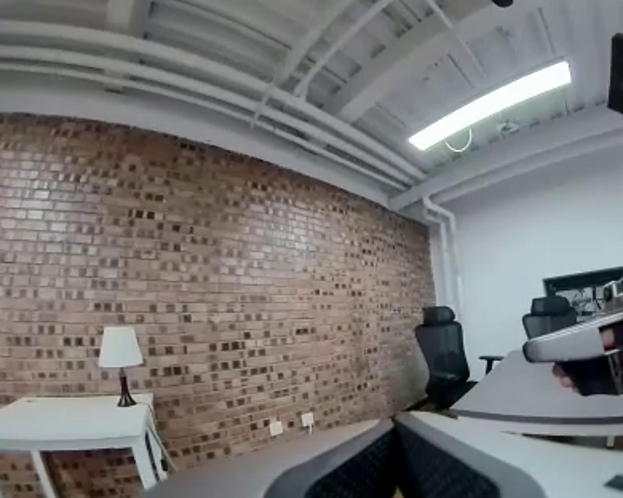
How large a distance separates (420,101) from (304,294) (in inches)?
74.54

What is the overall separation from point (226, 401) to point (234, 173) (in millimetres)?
1496

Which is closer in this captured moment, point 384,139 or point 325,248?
point 325,248

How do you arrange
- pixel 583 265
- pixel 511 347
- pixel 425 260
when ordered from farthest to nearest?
pixel 425 260
pixel 511 347
pixel 583 265

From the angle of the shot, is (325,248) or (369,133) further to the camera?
(369,133)

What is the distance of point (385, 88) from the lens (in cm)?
149.7

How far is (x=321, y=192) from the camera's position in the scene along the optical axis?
216.2cm

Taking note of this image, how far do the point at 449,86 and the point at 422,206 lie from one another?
129.1 cm

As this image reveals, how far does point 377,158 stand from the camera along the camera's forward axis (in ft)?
7.06

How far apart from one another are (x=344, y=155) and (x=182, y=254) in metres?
1.67

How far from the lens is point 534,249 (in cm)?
174.1

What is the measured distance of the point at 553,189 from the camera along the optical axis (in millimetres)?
1647

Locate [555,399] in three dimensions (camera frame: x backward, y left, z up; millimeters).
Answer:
(-411, -758, -466)

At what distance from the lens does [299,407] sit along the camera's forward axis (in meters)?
1.49

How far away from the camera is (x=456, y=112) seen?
4.182 feet

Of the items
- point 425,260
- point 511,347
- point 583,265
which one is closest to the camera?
point 583,265

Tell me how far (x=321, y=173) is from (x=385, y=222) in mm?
864

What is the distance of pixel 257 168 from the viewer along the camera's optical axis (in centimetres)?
188.8

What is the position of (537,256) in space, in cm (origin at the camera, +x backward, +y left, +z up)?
(-170.3, -216.1, 3.0)

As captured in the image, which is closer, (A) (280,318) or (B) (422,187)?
(A) (280,318)

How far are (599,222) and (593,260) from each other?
0.38 m

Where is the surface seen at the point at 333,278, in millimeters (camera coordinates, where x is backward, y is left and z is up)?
(-1976, -171, -239)

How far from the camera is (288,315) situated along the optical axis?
1.69m
